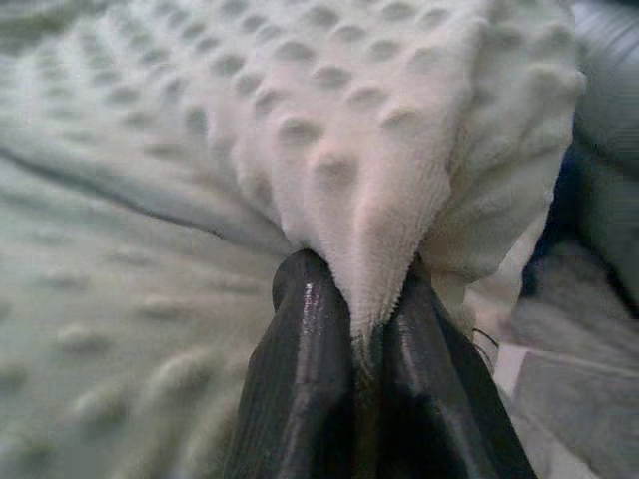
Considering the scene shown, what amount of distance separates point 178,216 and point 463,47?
0.090 m

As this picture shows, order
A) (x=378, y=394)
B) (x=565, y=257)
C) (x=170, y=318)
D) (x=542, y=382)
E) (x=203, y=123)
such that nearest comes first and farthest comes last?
(x=378, y=394), (x=170, y=318), (x=203, y=123), (x=542, y=382), (x=565, y=257)

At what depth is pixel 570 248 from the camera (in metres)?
0.890

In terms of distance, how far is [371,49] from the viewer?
114 mm

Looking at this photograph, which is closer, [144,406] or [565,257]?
[144,406]

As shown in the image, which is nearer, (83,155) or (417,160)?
(417,160)

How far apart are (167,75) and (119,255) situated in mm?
70

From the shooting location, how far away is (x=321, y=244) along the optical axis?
0.074 metres

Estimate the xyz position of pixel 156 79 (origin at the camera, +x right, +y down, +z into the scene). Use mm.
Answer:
(-57, -55, 141)

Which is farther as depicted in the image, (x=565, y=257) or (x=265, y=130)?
(x=565, y=257)

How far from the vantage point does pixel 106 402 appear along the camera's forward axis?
7.7 centimetres

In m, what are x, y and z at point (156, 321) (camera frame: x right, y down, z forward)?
(-0.036, 0.018, 0.088)

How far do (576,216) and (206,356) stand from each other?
946 millimetres

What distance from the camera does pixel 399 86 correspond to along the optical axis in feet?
0.321

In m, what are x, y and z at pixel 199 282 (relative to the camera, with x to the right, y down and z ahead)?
(-0.030, 0.011, 0.101)

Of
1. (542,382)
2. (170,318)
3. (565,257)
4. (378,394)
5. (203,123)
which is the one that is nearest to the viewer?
(378,394)

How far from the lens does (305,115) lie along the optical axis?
0.331ft

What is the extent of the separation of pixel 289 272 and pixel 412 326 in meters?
0.023

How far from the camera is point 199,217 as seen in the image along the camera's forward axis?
11.3cm

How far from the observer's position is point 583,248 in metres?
0.859

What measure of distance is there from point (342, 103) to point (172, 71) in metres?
0.074

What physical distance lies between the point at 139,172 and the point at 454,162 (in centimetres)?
8.9

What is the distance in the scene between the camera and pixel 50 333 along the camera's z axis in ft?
0.276
